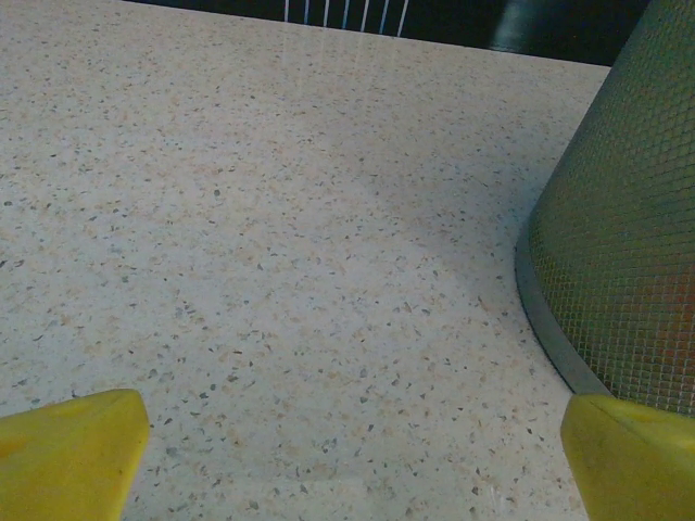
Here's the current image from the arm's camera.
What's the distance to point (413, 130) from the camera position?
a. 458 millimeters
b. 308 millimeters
b.
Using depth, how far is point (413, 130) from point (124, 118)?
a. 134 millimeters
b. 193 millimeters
b.
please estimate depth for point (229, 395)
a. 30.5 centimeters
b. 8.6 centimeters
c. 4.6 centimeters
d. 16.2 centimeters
d.
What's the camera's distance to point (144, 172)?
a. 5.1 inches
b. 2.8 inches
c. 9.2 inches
c.
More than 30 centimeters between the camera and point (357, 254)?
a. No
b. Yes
a.
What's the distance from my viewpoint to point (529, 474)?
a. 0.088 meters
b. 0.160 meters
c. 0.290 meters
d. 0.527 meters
b.
